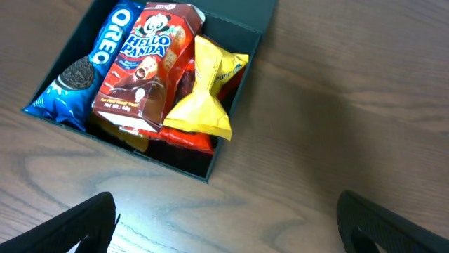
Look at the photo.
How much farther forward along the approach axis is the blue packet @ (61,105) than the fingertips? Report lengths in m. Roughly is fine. 0.13 m
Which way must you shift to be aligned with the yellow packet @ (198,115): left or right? left
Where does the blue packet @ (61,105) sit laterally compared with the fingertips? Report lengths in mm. 153 mm to the left
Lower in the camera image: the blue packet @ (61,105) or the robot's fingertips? the robot's fingertips
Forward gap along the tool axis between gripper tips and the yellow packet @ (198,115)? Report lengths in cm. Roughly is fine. 12 cm
